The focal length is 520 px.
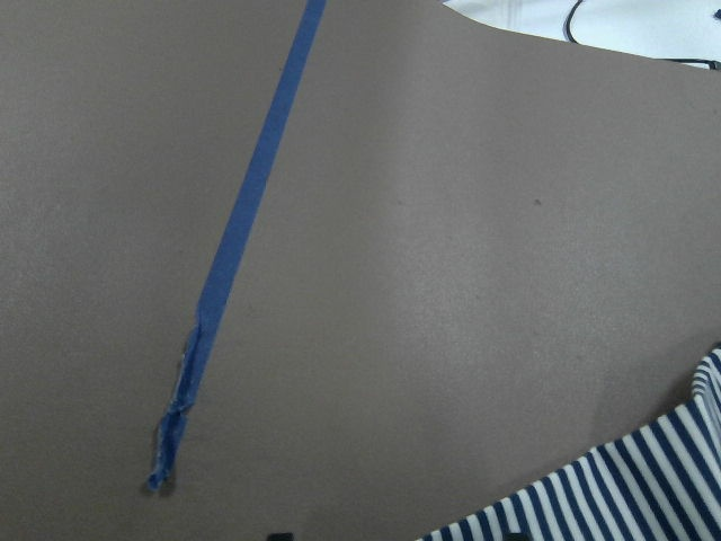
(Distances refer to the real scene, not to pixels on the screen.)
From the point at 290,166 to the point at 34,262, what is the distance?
0.106 meters

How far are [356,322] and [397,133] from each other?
0.098 meters

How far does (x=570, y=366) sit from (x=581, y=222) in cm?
6.8

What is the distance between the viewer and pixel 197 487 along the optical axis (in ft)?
0.530

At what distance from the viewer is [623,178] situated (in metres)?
0.240

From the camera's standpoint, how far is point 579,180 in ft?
0.778

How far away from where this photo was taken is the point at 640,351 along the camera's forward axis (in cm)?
19.7

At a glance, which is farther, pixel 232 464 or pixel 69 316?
pixel 69 316

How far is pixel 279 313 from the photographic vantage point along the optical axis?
7.58 inches

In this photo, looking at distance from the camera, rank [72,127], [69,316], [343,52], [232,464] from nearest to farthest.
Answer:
[232,464]
[69,316]
[72,127]
[343,52]

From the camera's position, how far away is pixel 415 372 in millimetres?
186

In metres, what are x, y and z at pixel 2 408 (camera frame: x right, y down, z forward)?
(-0.116, 0.044, 0.168)

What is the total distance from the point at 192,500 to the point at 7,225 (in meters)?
0.129

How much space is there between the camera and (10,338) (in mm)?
180

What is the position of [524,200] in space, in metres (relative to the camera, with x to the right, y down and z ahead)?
(0.071, -0.032, 0.229)

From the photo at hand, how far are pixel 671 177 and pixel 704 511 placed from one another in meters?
0.148

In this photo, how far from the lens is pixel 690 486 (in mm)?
167

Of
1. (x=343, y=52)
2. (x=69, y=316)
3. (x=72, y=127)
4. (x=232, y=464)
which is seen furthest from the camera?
(x=343, y=52)

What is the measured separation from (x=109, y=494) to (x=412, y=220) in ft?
0.477

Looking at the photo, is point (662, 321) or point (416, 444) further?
point (662, 321)

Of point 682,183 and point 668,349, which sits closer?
point 668,349

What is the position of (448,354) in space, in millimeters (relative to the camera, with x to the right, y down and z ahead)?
(32, 29, 190)

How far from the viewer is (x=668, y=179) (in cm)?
24.2
